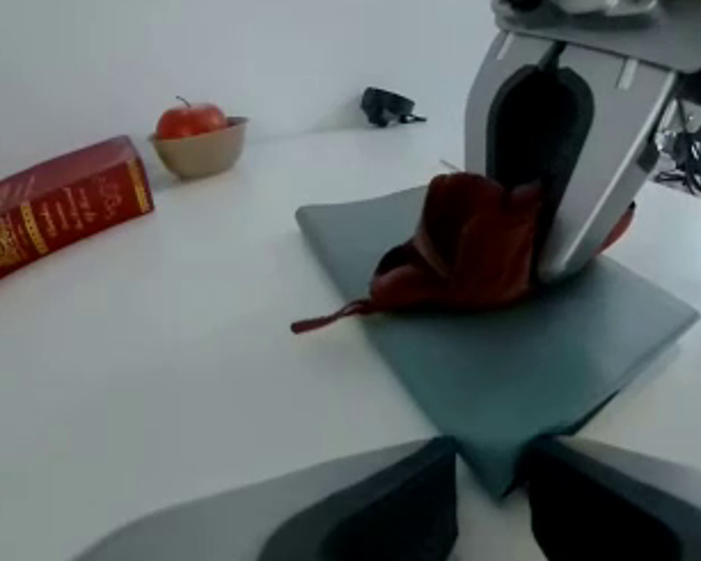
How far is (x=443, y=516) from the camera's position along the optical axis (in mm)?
96

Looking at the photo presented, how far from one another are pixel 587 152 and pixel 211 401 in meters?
0.179

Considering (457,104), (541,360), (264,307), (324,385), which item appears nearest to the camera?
(541,360)

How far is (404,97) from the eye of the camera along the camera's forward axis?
54.8 cm

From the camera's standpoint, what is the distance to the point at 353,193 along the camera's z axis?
0.316 m

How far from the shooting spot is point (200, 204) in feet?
1.077

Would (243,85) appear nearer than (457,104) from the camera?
Yes

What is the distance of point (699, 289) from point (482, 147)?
0.181 meters

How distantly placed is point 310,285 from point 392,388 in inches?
3.46

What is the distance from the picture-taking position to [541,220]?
0.127 meters

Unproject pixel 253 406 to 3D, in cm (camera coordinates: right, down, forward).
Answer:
(-4.0, 4.9, 14.0)

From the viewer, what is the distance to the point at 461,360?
0.126 meters

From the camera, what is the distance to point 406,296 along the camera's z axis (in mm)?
146

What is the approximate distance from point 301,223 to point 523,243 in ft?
0.542

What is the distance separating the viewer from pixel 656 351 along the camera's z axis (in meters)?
0.109

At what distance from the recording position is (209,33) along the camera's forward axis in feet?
1.360

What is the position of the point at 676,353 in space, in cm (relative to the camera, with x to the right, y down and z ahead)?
(15.6, 3.9, 11.7)

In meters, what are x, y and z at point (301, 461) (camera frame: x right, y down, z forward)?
(-0.020, 0.062, 0.117)

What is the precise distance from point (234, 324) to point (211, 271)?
60 mm

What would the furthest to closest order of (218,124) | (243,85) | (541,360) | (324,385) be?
(243,85)
(218,124)
(324,385)
(541,360)

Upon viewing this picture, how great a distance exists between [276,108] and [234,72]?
0.263 ft

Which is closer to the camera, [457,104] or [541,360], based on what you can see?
[541,360]
